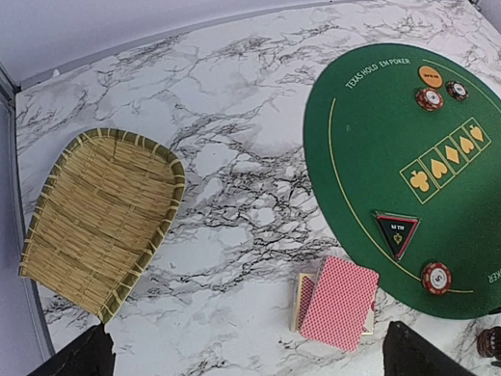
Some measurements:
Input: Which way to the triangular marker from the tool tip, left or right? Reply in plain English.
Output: The triangular marker? right.
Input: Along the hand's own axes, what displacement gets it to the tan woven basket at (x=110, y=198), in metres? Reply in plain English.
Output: Move the gripper 0.163 metres to the left, 0.089 metres down and 0.263 metres forward.
